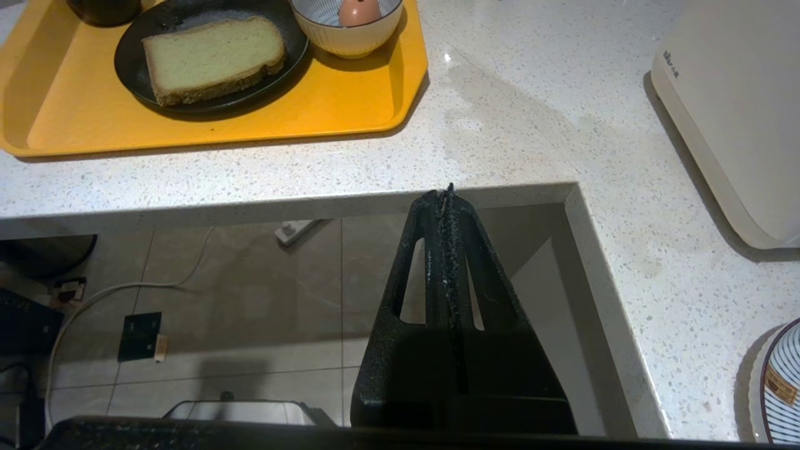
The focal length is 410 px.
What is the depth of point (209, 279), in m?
1.279
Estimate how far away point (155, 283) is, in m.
1.272
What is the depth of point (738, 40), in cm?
31.1
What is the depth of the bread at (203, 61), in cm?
41.6
